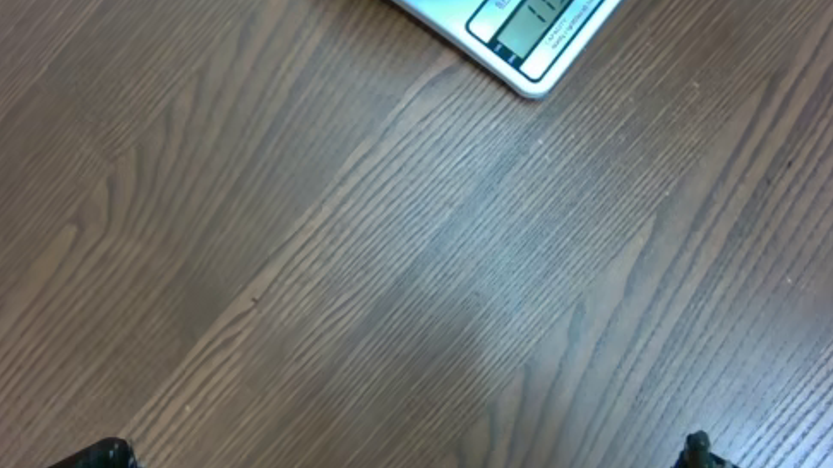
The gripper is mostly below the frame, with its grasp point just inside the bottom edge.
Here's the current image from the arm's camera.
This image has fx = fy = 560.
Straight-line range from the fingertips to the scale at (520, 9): 12.1 in.
